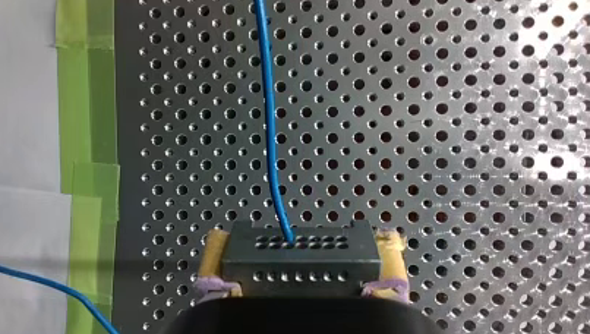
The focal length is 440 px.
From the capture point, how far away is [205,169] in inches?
13.66

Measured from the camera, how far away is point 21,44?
14.31 inches

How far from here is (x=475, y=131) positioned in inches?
12.57

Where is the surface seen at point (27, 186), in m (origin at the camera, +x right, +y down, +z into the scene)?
(-0.218, 0.016, 0.362)

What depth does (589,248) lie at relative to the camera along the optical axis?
0.306m

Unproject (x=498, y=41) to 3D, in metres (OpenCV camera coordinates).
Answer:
(0.145, -0.089, 0.317)

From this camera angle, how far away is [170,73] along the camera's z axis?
1.138ft

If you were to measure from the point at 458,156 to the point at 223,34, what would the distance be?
198mm

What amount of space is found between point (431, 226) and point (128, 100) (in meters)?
0.252

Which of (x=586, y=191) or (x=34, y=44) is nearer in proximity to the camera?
(x=586, y=191)

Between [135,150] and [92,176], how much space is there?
4.1 cm

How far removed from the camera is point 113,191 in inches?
13.84

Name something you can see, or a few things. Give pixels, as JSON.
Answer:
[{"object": "dark connector block", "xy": [300, 261]}, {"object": "cable", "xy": [271, 126]}]

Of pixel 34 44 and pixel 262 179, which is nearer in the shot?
pixel 262 179

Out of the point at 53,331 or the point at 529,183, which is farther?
the point at 53,331

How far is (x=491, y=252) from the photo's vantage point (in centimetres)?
31.5

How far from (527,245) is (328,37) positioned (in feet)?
0.685

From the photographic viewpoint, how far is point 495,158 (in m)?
0.319
